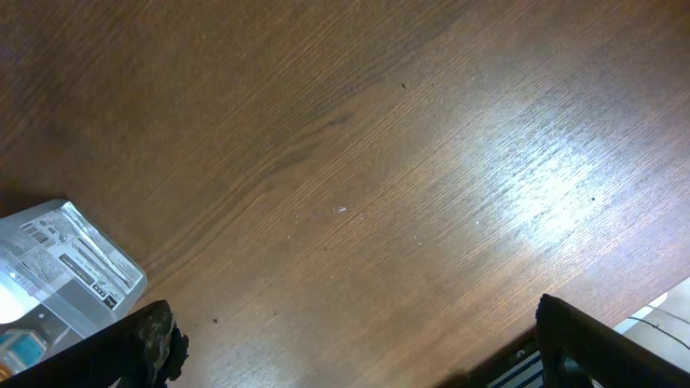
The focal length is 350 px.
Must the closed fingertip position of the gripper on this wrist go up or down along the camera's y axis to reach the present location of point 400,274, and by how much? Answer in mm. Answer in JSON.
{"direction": "down", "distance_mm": 48}

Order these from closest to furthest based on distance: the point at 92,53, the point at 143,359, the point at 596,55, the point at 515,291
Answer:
the point at 143,359 → the point at 92,53 → the point at 596,55 → the point at 515,291

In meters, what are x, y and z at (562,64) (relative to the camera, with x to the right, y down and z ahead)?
(0.191, -0.112, 0.301)

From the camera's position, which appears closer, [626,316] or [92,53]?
[92,53]

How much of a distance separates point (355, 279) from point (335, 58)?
0.21 metres

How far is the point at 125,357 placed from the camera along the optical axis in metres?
0.07

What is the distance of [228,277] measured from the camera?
1.131ft

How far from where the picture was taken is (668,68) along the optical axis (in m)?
0.31

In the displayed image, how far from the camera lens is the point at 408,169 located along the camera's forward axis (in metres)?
0.32

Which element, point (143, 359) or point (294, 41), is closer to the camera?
point (143, 359)

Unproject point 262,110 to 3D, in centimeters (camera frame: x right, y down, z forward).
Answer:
(-6.8, -7.0, 29.8)

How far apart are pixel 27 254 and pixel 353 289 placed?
0.26m

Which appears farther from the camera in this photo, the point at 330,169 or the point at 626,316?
the point at 626,316

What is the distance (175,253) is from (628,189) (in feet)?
1.46

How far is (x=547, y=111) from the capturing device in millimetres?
313

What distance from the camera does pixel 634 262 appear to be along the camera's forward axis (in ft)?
1.21

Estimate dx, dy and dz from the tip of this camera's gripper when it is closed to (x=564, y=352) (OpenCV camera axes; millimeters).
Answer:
(49, 0, -19)

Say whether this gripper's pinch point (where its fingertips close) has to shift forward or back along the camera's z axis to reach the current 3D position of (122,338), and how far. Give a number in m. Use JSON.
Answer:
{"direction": "back", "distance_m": 0.024}

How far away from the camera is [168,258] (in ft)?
1.10

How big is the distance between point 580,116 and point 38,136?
0.48m

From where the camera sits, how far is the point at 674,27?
0.30 metres

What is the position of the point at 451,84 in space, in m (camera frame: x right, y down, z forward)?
(0.094, -0.093, 0.301)

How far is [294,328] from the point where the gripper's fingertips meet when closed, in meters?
0.30

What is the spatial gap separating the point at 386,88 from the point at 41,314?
32.5cm

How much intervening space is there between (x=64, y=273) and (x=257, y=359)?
206mm

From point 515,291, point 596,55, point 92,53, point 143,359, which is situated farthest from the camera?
point 515,291

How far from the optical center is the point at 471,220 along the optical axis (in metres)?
0.34
